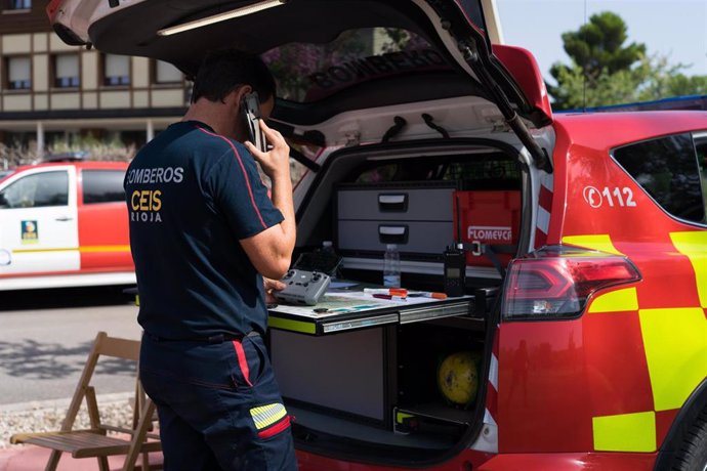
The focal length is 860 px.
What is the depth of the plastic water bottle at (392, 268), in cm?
405.1
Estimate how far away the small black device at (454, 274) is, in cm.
350.8
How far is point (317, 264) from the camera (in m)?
4.215
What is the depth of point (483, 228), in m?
3.643
